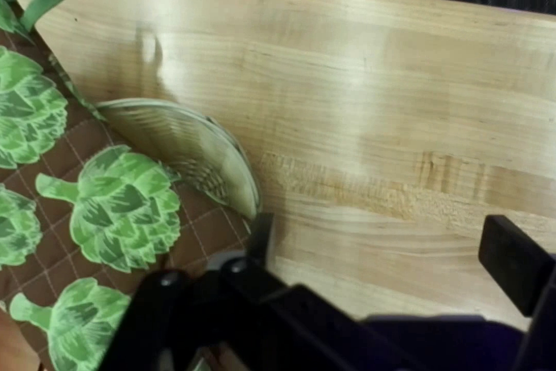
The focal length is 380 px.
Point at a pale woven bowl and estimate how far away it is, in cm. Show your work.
Location: (185, 140)
Edges: (123, 99), (258, 191)
Size in pixels = sqrt((258 - 123)**2 + (191 - 99)**2) = 163 px
True size ~ 11.1 cm
Distance = focal length * true size / size in pixels = 380 * 11.1 / 163 = 25.9 cm
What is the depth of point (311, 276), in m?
0.298
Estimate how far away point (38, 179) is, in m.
0.239
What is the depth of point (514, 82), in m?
0.259
